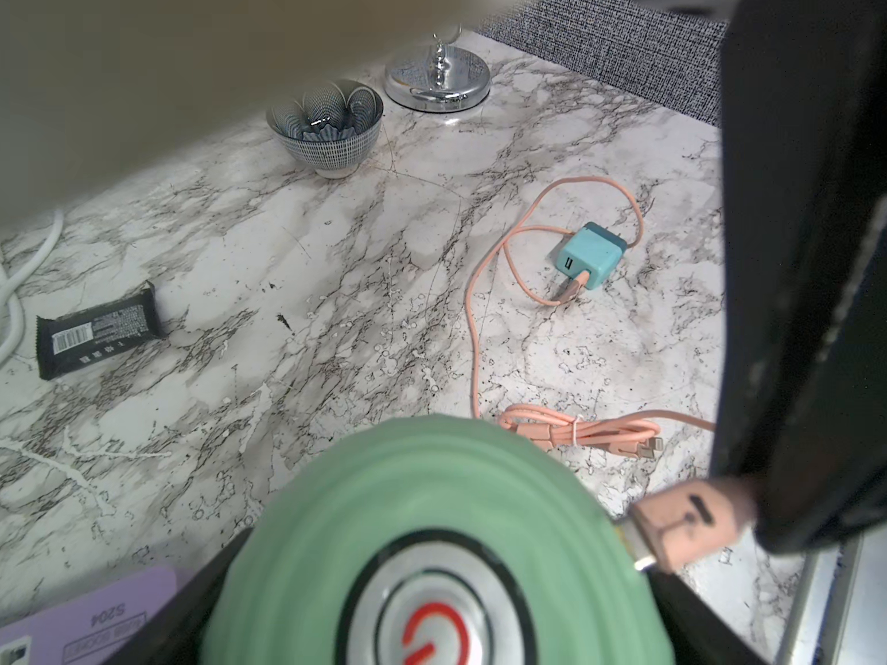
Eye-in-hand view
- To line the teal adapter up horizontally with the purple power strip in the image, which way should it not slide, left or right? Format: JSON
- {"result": "right"}
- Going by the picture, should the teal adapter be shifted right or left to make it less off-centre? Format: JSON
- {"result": "left"}
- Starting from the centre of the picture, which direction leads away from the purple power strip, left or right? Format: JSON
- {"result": "right"}
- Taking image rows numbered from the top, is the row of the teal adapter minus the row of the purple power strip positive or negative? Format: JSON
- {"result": "negative"}
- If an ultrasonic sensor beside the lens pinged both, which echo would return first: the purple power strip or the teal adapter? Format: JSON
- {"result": "the purple power strip"}
